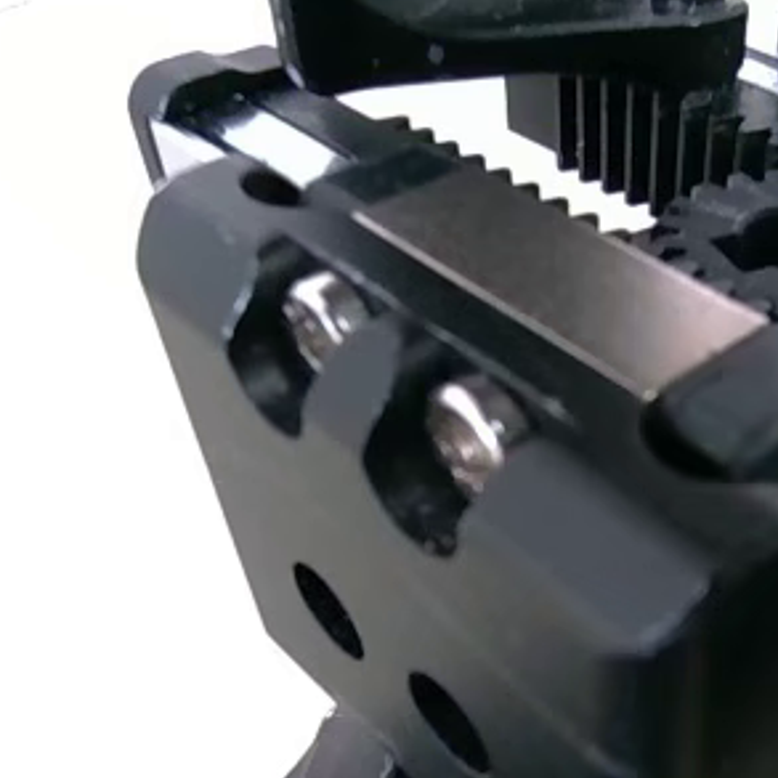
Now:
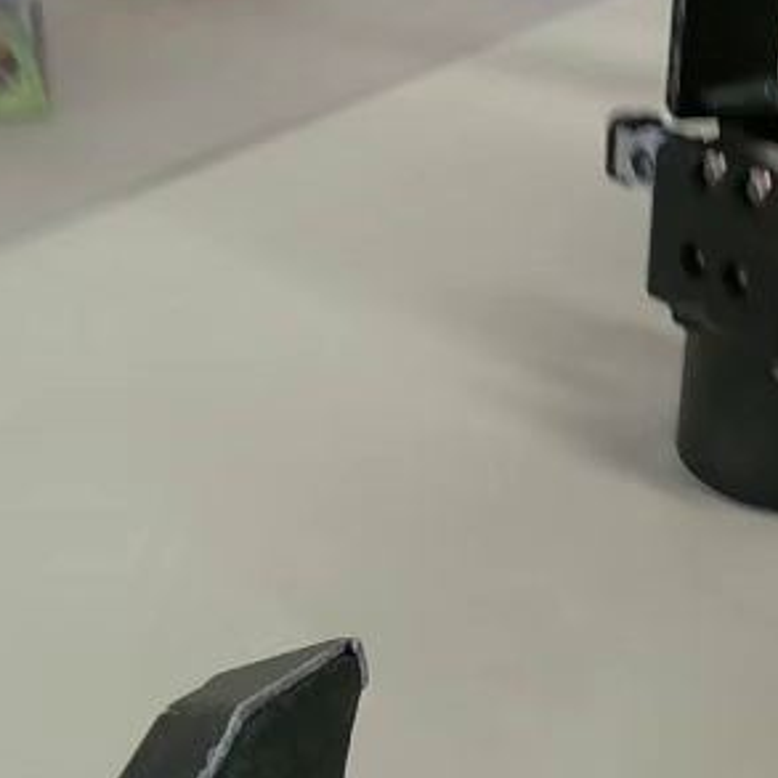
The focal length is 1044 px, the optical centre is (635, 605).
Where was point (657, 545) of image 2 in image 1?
out of view
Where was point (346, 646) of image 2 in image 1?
on the gripper
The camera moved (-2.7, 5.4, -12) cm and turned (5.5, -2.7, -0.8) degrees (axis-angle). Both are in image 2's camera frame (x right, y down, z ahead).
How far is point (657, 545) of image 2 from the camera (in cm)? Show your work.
In image 1: out of view, so can't triangulate
Depth by eye ≈ 21.1 cm
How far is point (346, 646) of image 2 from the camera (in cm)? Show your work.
In image 1: it moves with the camera, so can't triangulate
Depth by eye ≈ 9.9 cm
